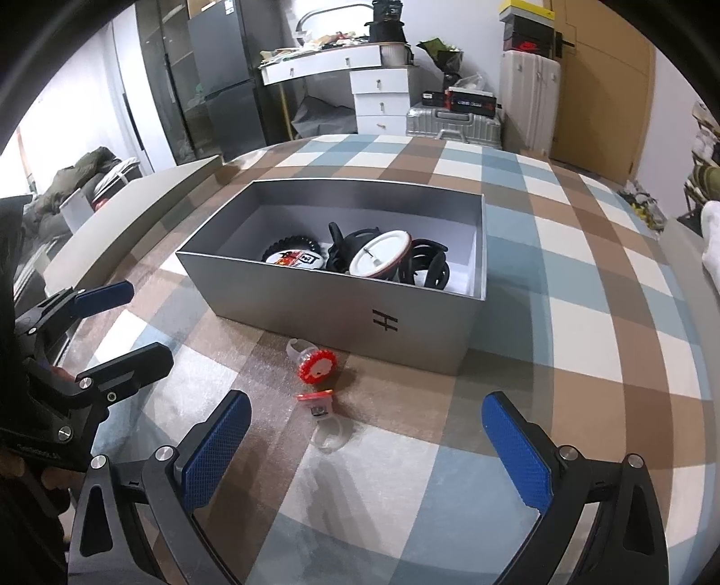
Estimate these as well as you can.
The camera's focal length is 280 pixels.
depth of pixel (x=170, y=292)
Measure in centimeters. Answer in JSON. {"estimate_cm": 22}
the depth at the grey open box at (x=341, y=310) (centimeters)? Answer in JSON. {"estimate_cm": 13}
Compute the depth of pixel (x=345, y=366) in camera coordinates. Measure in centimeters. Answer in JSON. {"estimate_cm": 16}
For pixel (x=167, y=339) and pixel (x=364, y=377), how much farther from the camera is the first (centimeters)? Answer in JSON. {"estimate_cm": 3}
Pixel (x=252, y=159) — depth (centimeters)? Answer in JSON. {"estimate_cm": 43}
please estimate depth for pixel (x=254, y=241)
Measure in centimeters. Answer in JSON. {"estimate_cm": 22}
